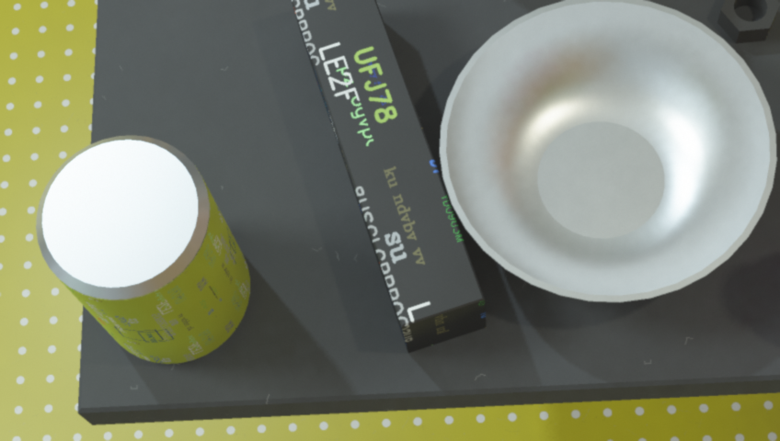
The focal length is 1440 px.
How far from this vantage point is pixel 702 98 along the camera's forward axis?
69.7 cm

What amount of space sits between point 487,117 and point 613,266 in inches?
3.74

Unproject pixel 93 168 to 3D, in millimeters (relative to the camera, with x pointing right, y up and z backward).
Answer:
(-126, 22, -610)

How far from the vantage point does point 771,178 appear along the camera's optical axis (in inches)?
25.61

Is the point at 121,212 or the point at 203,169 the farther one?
the point at 203,169

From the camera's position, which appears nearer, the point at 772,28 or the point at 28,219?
the point at 772,28

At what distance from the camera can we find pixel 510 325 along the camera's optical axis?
0.685 meters

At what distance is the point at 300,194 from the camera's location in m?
0.718

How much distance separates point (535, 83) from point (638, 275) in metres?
0.110

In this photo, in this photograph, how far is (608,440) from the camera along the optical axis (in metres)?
1.300

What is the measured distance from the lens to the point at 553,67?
711 mm

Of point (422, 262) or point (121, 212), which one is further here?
point (422, 262)

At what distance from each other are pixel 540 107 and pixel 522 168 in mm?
32

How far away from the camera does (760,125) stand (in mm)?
666

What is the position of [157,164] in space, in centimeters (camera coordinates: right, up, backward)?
(-9.8, 2.3, -60.8)

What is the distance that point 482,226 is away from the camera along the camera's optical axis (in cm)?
67.2

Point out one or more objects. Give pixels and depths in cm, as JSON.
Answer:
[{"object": "bowl", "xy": [608, 149], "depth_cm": 70.9}, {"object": "can", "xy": [144, 248], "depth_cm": 59.5}]

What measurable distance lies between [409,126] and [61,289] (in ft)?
2.612
